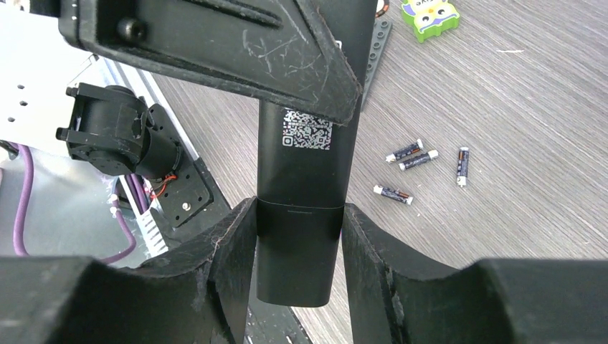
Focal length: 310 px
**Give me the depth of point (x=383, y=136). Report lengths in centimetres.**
36.5 cm

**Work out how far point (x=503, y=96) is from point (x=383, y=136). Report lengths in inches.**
5.3 in

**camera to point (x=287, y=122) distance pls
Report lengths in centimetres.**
12.0 cm

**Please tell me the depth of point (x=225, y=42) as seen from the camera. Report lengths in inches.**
3.8 in

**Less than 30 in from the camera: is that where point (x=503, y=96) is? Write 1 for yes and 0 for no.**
1

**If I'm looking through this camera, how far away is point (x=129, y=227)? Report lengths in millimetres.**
438 mm

